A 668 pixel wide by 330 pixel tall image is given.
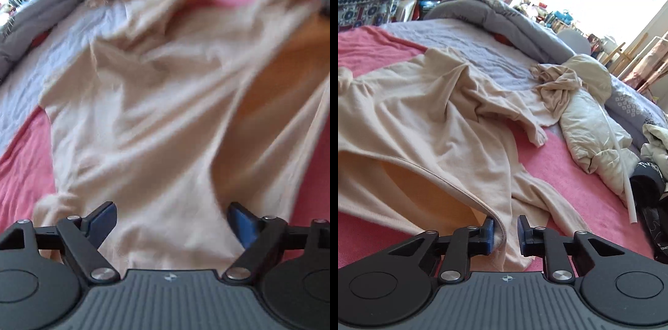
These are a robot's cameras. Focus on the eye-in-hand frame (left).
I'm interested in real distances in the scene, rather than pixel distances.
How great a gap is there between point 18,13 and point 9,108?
1.357 ft

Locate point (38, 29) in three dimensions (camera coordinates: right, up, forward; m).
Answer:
(-0.455, 0.471, 0.615)

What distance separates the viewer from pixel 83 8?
0.609 metres

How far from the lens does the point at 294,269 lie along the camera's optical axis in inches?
2.20

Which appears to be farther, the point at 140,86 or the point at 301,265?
the point at 140,86

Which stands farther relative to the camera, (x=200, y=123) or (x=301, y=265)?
(x=200, y=123)

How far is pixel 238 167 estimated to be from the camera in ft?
0.525

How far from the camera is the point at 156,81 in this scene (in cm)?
23.5

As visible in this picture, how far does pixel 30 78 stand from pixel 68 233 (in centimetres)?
62.2

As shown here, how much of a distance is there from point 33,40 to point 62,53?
1.028 feet

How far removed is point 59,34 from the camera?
58.9 centimetres

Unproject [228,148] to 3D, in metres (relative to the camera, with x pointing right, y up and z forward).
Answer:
(0.047, 0.012, 0.167)

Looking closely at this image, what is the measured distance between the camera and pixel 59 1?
1.963 feet

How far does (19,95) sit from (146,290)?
64.9 cm

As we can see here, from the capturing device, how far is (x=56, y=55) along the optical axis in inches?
19.67

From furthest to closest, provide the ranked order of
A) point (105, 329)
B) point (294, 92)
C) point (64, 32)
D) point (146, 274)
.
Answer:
1. point (64, 32)
2. point (294, 92)
3. point (146, 274)
4. point (105, 329)

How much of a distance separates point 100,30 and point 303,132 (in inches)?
18.81

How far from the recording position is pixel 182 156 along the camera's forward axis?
0.180 metres

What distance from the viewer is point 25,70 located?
0.592 m

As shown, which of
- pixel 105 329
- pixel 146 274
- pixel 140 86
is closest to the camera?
pixel 105 329

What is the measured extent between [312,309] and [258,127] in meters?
0.143

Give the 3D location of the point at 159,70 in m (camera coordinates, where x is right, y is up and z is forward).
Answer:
(-0.007, 0.103, 0.236)
